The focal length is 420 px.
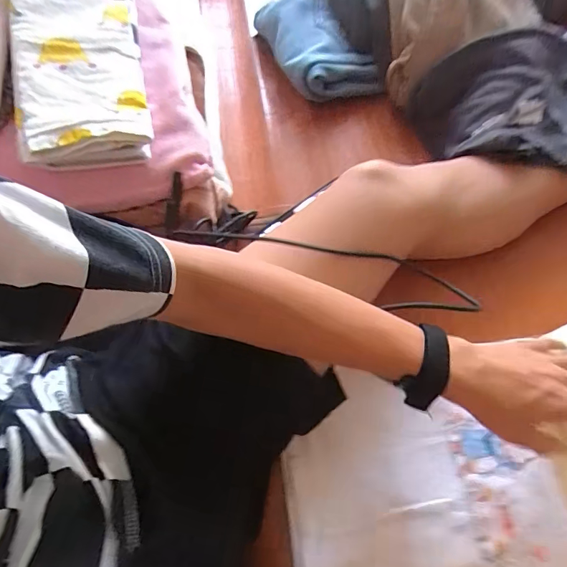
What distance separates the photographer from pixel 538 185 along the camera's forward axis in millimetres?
540

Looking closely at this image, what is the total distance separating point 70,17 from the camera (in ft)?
1.64

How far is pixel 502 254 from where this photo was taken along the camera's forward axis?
586 millimetres

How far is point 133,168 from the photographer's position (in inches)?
19.29

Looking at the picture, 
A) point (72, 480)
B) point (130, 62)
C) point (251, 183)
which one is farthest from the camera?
point (251, 183)

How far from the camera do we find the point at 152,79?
543 mm

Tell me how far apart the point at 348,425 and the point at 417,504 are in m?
0.10

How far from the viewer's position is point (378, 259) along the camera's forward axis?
0.43 m

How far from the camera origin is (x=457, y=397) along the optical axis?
357 millimetres

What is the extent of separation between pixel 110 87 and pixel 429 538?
23.01 inches

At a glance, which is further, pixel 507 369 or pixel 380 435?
pixel 380 435

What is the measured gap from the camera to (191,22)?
0.73 metres

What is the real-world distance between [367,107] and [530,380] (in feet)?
1.57

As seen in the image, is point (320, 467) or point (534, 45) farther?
point (534, 45)

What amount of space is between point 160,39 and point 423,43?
1.287 feet

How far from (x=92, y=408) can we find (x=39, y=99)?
32.4 cm

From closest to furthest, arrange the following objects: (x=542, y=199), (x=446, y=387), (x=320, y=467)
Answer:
(x=446, y=387), (x=320, y=467), (x=542, y=199)

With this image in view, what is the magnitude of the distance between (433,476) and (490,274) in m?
0.31

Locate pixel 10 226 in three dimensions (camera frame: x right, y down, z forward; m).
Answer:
(-0.143, -0.030, 0.226)

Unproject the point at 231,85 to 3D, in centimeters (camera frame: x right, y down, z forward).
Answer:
(-8.8, -34.5, 72.6)

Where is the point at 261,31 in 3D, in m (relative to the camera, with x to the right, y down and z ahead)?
(-0.037, -0.458, 0.754)

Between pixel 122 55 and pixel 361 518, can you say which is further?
pixel 122 55

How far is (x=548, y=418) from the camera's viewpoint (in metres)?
0.36
